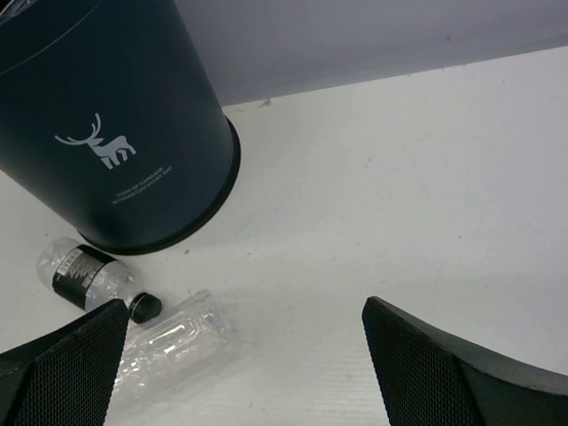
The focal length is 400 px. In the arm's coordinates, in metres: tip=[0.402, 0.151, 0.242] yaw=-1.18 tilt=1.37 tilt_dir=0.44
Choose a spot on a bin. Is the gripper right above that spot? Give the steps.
Bin: at (84, 96)
Spot straight below the gripper: (321, 393)
Error right in the image ≈ -0.123 m
Error up in the image ≈ 0.173 m
Image right, in the arm's axes = (cos(yaw), sin(yaw)) = (cos(-1.18), sin(-1.18)) = (0.381, -0.925)
Image up, in the arm's axes = (-sin(yaw), cos(yaw)) = (0.925, 0.381)
Move = error right × image right + error up × image up = -0.123 × (0.381, -0.925) + 0.173 × (0.925, 0.381) = (0.113, 0.180) m
Goal = tip + move = (0.402, 0.151) + (0.113, 0.180) = (0.515, 0.331) m
Distance to move = √(0.113² + 0.180²) = 0.213 m
Lined up (within 0.02 m)? 0.213 ≥ 0.02, so no
